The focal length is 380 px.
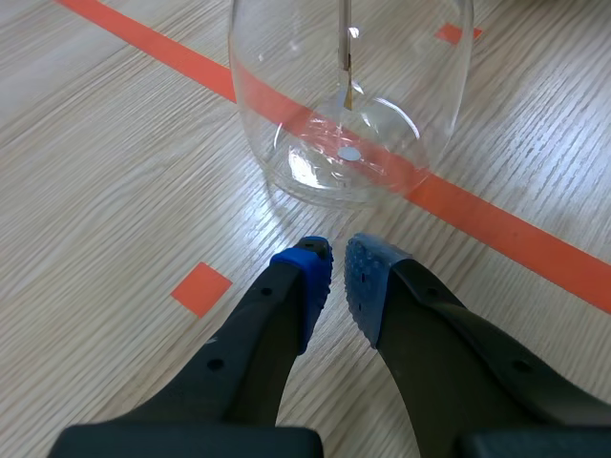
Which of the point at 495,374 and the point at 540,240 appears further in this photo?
the point at 540,240

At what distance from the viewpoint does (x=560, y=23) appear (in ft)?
0.73

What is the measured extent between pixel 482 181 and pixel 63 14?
34.1 cm

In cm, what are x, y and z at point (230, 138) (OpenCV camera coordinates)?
(-4.3, -5.4, 20.7)

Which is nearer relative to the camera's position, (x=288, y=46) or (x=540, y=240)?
(x=540, y=240)

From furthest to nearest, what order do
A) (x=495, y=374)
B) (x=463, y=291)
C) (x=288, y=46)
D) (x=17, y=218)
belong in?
1. (x=288, y=46)
2. (x=17, y=218)
3. (x=463, y=291)
4. (x=495, y=374)

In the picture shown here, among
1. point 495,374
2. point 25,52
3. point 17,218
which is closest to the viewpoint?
point 495,374

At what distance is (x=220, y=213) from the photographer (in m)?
0.18

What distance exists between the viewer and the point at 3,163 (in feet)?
0.72

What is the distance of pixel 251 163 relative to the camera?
7.74 inches

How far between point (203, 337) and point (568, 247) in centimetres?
15.5

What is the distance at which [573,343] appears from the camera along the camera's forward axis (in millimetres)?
135

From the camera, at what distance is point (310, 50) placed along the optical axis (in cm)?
23.8

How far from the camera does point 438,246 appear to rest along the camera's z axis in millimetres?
161

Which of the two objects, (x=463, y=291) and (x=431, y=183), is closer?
(x=463, y=291)

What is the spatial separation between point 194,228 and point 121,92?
12.6 centimetres

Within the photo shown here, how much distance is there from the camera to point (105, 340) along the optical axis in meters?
0.16

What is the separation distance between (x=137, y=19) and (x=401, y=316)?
303 mm

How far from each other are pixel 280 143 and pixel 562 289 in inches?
5.70

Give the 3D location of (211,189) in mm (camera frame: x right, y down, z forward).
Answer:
(-49, -24, 191)

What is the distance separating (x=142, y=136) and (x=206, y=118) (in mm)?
39

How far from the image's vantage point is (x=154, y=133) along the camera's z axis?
8.55 inches

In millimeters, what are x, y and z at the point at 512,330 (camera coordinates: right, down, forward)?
(76, 35, 140)
